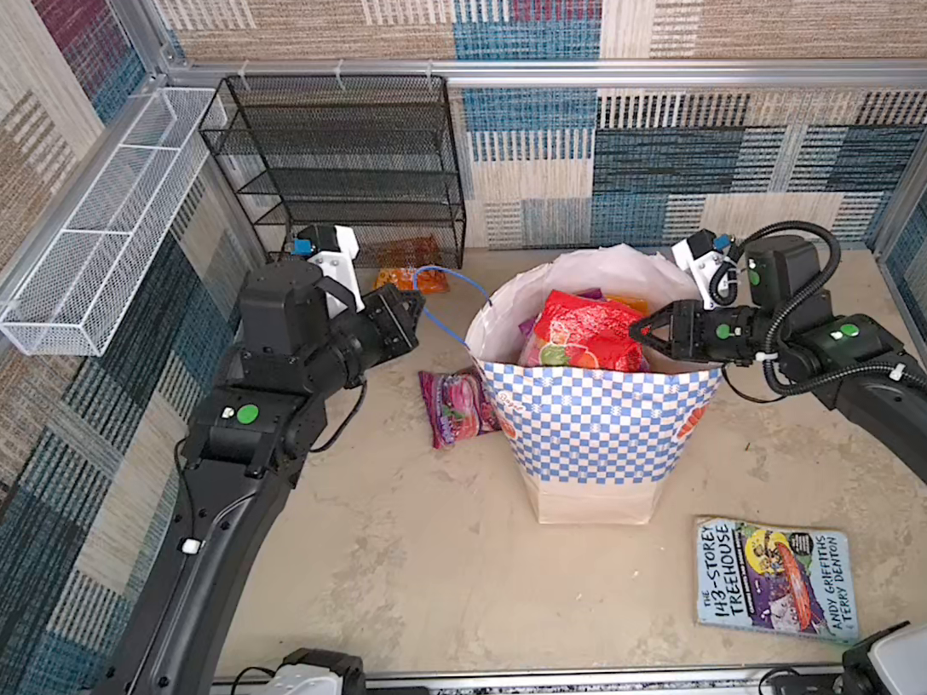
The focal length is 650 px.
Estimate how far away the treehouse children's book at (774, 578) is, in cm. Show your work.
Physical size ≈ 19.7 cm
Edge pixels: (695, 570), (852, 585)
Size in the image = √((852 - 695)² + (585 - 570)²) = 158 px
Depth = focal length × physical size / size in the image = 650 × 19.7 / 158 = 81.0 cm
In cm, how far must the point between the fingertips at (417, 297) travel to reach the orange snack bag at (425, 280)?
46.8
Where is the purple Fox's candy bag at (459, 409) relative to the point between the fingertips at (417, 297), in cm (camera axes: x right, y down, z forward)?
0.9, 16.2, 27.1
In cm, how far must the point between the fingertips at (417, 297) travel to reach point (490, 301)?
12.1
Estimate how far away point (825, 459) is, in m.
0.966
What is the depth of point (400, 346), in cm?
61.3
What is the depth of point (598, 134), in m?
1.099
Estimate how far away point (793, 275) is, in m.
0.609
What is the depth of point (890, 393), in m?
0.530
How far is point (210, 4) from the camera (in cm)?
89.5
